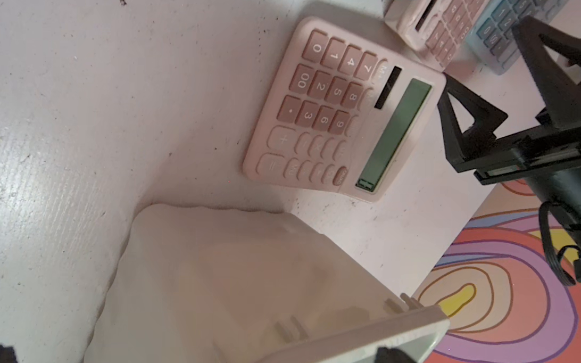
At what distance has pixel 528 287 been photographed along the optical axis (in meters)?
0.721

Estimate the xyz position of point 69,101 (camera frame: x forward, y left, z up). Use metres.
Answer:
(0.170, 0.118, 0.040)

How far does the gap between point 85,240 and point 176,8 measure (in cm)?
15.1

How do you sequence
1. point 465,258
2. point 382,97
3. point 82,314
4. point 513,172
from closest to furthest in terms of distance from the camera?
1. point 82,314
2. point 382,97
3. point 513,172
4. point 465,258

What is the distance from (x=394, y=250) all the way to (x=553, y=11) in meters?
0.322

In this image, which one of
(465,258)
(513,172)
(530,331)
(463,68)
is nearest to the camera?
(513,172)

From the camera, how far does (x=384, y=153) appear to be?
0.358m

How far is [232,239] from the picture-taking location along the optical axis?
24.5 centimetres

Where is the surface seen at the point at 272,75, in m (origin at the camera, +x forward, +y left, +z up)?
(0.257, 0.015, 0.072)

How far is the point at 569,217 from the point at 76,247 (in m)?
0.388

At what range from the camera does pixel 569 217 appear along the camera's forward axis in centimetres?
34.9

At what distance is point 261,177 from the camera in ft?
0.962

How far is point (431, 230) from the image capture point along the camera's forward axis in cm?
62.4

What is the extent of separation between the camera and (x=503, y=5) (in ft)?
1.202

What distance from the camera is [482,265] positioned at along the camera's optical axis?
30.13 inches

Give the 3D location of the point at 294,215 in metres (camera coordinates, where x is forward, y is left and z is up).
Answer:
(0.367, -0.001, -0.031)

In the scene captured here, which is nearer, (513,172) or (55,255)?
(55,255)

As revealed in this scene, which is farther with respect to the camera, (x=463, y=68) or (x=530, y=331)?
(x=530, y=331)

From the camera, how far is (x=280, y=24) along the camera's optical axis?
9.39 inches

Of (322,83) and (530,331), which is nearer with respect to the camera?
(322,83)

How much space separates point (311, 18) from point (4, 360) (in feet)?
0.770

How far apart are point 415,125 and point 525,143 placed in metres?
0.083

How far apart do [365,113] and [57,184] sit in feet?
0.788
